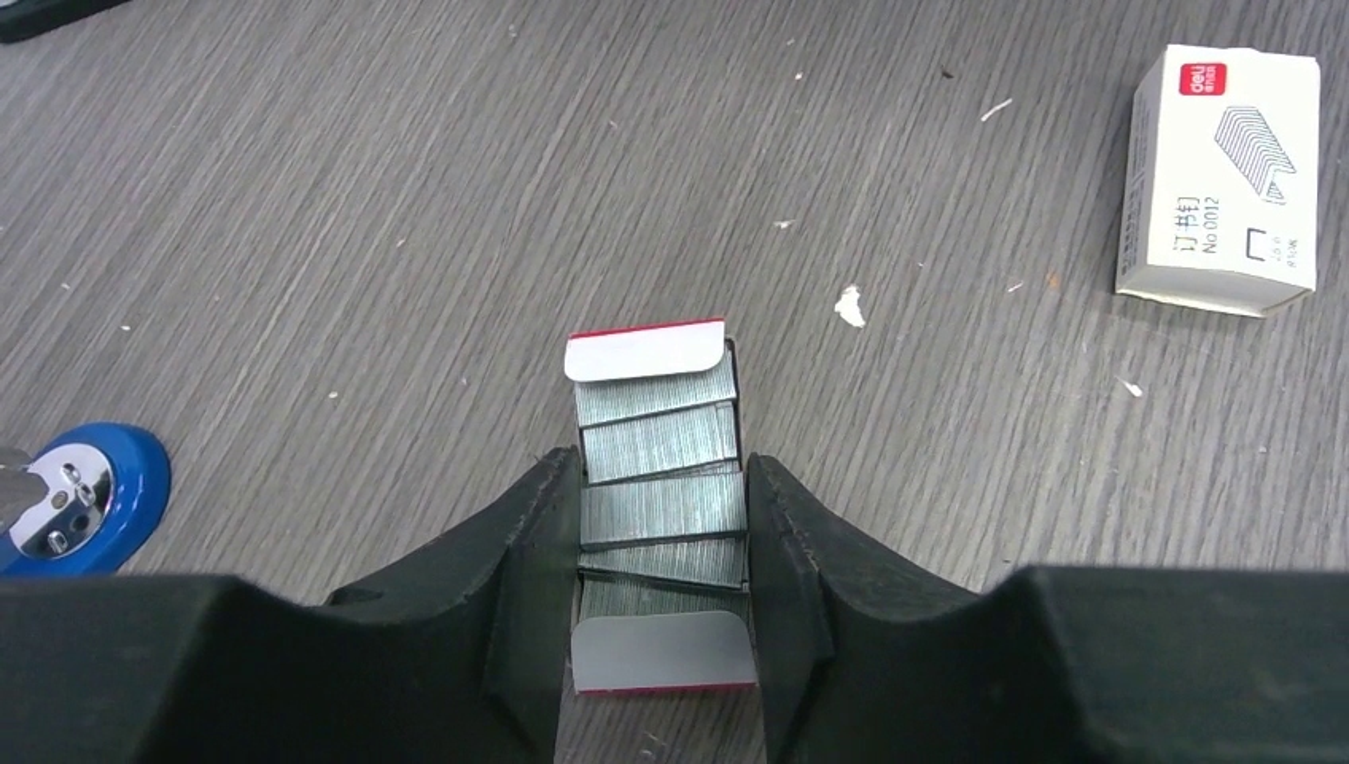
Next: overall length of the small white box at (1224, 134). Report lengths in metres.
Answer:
0.057 m
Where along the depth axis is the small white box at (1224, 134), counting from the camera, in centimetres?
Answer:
14.3 cm
